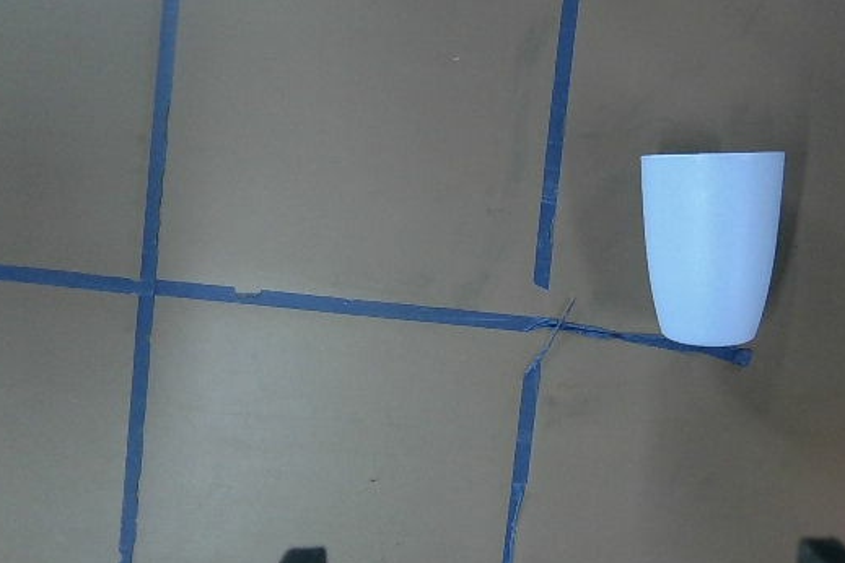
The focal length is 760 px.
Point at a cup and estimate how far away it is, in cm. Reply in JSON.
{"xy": [710, 202], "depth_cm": 39.9}
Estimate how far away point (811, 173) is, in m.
0.465
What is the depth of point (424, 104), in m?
0.462
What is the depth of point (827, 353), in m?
0.469
